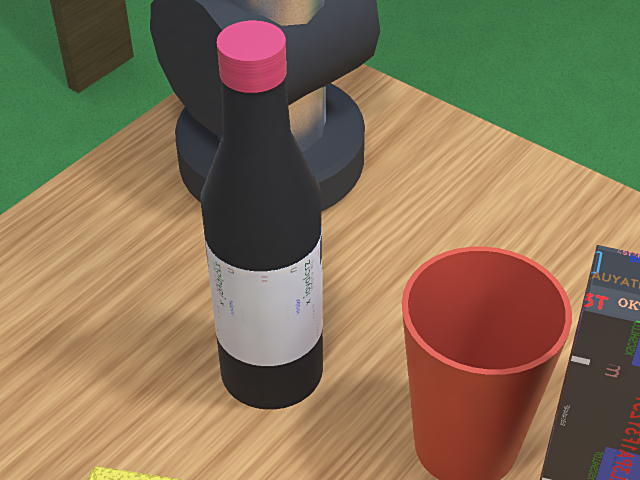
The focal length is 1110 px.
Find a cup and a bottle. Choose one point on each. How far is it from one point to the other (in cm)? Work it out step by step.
Cup: pixel (482, 331), depth ≈ 59.0 cm
Bottle: pixel (263, 230), depth ≈ 52.8 cm
Gap across the image ≈ 12.5 cm
Depth gap = 59.0 - 52.8 = 6.2 cm
Straight-line distance = sqrt(gap across the image^2 + depth gap^2) = sqrt(12.5^2 + 6.2^2) = 14.0 cm
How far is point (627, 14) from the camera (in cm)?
252.6
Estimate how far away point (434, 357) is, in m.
0.509
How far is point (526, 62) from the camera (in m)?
2.403
